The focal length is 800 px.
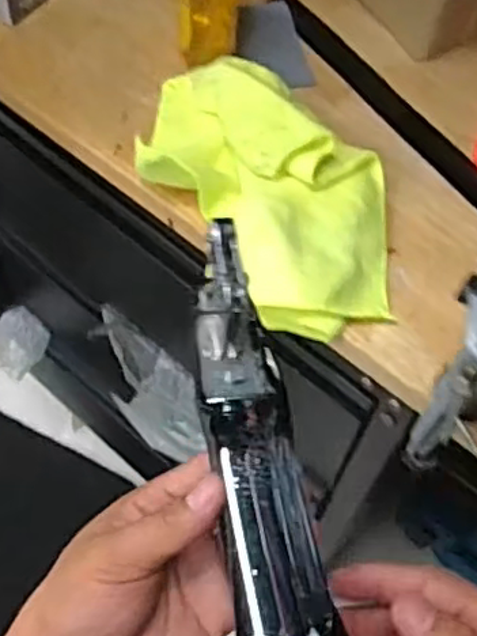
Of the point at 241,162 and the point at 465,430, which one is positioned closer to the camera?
the point at 465,430

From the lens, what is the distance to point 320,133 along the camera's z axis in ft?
2.255

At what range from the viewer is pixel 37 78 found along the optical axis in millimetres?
786

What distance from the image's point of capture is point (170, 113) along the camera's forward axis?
0.765 meters

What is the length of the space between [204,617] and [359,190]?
437 millimetres

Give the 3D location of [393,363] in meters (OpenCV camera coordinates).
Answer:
(0.126, 0.038, 0.652)

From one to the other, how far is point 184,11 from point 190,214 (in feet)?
0.643

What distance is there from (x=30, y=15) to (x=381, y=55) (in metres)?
0.358

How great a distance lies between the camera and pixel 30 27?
0.810m

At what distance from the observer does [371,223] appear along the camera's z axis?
70.0cm

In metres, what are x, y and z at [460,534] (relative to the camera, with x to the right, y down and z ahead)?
(0.344, 0.338, 1.233)

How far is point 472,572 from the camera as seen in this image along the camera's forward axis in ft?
4.056

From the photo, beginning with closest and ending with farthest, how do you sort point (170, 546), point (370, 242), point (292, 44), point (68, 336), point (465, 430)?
point (170, 546) < point (465, 430) < point (370, 242) < point (292, 44) < point (68, 336)

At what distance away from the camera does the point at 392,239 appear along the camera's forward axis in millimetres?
719

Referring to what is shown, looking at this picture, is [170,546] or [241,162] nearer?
[170,546]

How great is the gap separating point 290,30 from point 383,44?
3.88 inches

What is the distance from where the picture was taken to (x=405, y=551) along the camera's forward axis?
127.8 centimetres

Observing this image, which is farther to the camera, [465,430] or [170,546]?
[465,430]

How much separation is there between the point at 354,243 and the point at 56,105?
0.324m

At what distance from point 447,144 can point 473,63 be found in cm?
12.1

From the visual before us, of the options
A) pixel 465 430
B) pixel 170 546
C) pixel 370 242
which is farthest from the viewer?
pixel 370 242

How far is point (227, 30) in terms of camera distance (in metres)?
0.761

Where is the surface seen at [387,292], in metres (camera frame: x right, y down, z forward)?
(0.128, -0.021, 0.686)
